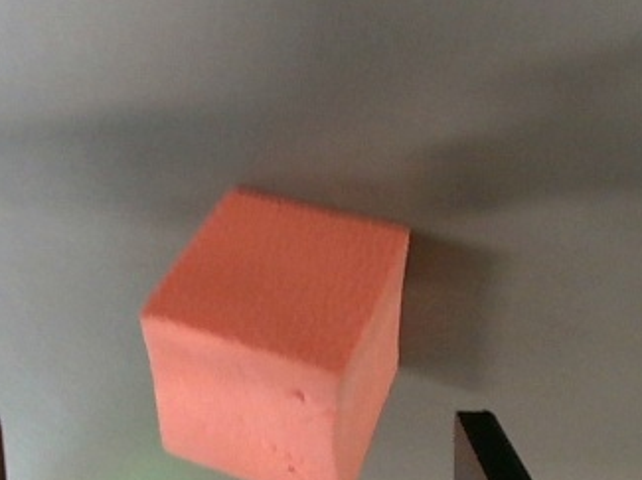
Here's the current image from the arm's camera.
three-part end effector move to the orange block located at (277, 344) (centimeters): 1.0 right, 0.7 up, 3.0 forward
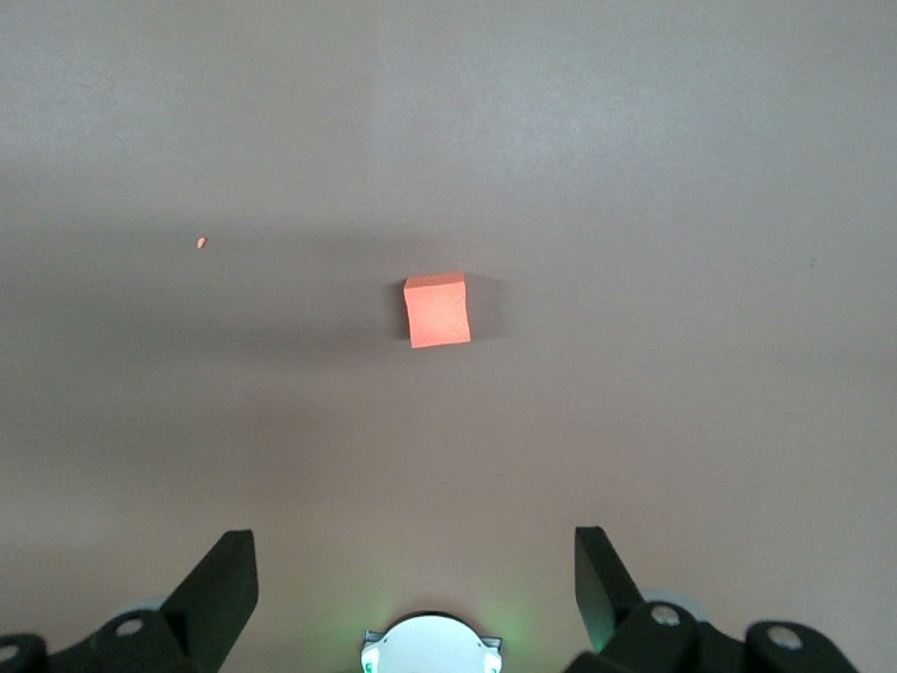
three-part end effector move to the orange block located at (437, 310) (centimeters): 0.0 right, 4.4 up, 38.4 forward
